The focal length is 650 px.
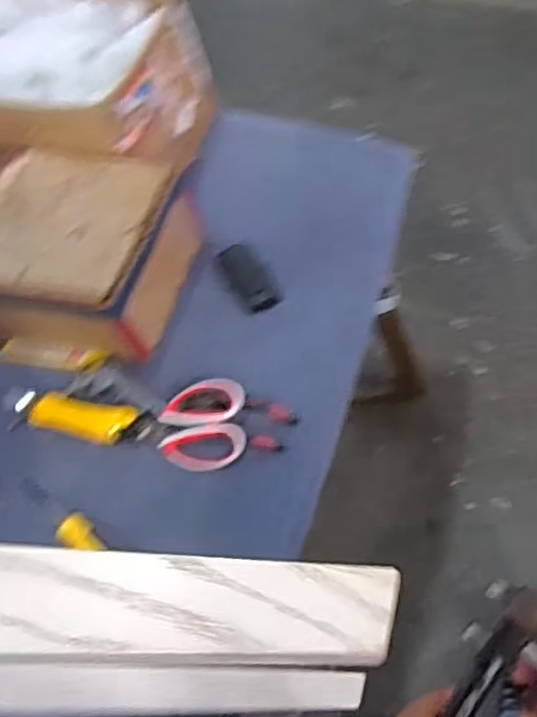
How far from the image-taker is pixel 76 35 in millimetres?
941

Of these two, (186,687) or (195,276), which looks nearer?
(186,687)

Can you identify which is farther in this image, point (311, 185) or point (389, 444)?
point (389, 444)

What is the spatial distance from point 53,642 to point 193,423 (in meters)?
0.572

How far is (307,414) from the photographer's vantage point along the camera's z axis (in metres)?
0.799

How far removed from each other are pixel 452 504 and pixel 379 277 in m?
0.747

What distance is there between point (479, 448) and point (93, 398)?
0.996m

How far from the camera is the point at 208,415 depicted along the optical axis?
80.4 centimetres

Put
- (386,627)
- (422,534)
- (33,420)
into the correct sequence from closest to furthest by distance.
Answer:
(386,627) < (33,420) < (422,534)

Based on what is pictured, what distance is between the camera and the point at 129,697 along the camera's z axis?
0.638 meters

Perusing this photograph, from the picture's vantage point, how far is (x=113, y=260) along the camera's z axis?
82.4 cm

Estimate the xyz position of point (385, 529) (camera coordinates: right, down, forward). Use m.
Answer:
(0.274, 0.388, 1.451)

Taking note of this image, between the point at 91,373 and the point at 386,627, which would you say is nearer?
the point at 386,627

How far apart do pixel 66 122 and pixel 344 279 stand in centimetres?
39.6

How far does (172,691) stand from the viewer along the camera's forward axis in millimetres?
643

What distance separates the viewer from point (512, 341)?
160.6 cm

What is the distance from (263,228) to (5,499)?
458mm

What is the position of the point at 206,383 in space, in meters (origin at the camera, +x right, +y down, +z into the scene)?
(-0.066, 0.030, 0.815)

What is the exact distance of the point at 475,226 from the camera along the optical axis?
6.384 ft

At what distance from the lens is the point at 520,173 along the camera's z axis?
6.290 ft

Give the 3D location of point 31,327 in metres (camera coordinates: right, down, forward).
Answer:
(-0.285, -0.039, 0.897)

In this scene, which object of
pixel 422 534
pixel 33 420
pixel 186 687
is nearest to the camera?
pixel 186 687

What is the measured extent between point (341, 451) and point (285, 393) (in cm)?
73.6
